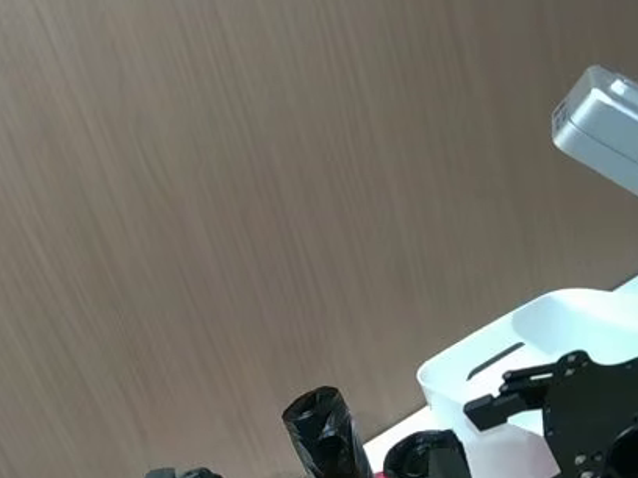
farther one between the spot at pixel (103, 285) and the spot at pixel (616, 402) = The spot at pixel (103, 285)
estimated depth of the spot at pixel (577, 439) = 11.1 inches
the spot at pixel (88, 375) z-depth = 19.4 inches
